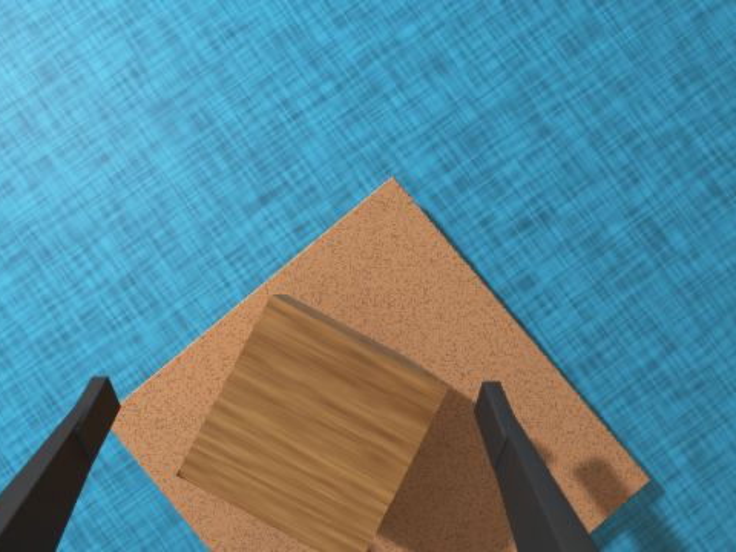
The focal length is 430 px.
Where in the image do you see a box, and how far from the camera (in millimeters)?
(428, 324), 198 millimeters

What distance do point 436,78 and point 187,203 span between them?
14.3 cm

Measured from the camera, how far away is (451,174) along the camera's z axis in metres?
0.225

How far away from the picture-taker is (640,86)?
23.8 centimetres

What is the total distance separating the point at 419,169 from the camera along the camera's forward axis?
0.223 metres

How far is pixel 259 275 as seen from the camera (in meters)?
0.211

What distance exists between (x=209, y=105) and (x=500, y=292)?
177 mm

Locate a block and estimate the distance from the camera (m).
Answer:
[313,428], 0.129 m

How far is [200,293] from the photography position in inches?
8.17

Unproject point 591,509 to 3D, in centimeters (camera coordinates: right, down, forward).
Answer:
(9.8, 10.4, 20.3)

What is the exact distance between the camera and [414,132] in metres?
0.224

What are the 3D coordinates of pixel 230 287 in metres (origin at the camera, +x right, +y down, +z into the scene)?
(-0.070, 0.005, 0.209)

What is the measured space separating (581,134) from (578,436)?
0.149 meters

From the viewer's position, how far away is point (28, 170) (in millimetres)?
199

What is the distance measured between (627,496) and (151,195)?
26.5 cm

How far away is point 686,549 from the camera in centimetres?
23.2
